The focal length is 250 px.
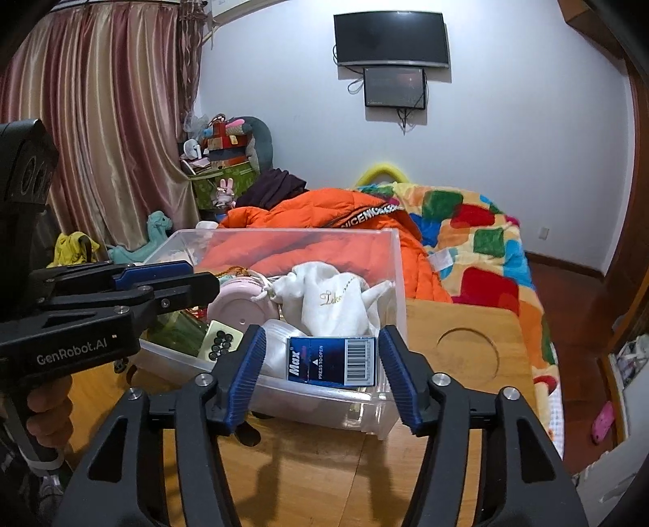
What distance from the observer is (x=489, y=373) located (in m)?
0.175

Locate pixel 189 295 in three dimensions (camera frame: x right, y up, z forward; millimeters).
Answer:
(-70, -14, 122)

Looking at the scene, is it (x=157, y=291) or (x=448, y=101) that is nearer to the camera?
(x=157, y=291)

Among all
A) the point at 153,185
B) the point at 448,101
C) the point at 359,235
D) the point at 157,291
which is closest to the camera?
the point at 157,291

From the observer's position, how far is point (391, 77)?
1.172 meters

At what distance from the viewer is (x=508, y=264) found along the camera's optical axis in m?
0.514

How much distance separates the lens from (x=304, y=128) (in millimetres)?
1640

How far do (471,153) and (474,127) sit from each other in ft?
0.583

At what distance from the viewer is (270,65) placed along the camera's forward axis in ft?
4.623

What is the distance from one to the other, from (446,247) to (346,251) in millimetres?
535

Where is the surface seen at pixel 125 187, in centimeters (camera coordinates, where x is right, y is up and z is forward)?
(-139.3, 58.9, 133.5)

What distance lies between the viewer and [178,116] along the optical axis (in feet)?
5.174

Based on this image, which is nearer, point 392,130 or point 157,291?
point 157,291

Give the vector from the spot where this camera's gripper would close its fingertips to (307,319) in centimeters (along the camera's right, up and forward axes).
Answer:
(-0.9, 0.5, 2.6)

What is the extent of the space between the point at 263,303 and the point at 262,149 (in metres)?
1.809

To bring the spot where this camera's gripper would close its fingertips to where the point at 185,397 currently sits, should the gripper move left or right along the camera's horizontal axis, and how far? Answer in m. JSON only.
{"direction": "left", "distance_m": 0.043}

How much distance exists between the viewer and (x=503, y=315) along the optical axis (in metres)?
0.225

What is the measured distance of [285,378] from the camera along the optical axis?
130mm

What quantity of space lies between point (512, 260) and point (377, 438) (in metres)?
0.605

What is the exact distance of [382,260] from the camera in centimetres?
23.9

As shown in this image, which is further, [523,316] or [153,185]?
[153,185]

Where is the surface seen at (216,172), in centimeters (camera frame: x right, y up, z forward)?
(-72.5, 68.1, 157.4)

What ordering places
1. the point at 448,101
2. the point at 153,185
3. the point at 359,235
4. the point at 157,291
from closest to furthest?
the point at 157,291 < the point at 359,235 < the point at 448,101 < the point at 153,185

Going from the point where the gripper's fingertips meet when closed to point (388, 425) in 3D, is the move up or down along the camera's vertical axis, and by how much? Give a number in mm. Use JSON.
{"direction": "down", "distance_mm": 59}

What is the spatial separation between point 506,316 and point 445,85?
1619 millimetres

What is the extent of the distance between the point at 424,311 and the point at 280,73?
195.8cm

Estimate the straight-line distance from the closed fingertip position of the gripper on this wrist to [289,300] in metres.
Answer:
0.058
